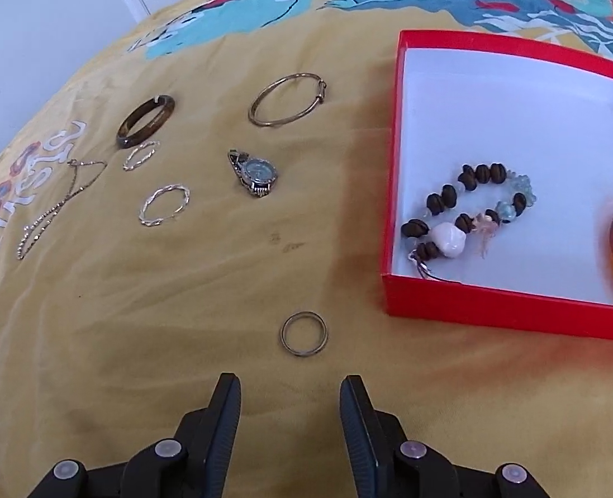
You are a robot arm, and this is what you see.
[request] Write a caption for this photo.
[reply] A robot gripper reaches toward assorted jewelry spread on a yellow cloth beside a red-edged box.
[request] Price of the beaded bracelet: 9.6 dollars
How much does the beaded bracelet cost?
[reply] The beaded bracelet costs 9.6 dollars.
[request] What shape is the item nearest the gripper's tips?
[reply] It is a round ring shape.
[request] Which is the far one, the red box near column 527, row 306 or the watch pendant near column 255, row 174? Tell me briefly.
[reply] Looks like the watch pendant.
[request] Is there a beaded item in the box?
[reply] Yes, there is.
